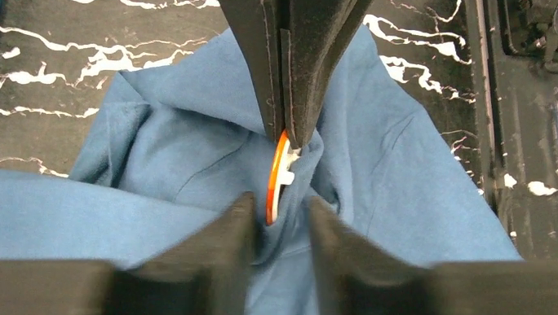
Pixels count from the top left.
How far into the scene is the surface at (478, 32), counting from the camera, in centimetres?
Looks like 33.6 cm.
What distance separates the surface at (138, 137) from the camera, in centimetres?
About 23.9 cm.
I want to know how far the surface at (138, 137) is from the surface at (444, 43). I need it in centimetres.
The distance is about 27.9 cm.
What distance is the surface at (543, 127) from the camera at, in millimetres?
It's 328 mm away.
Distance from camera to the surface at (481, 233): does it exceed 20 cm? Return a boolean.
true
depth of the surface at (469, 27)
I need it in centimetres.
It's about 33.5 cm away.
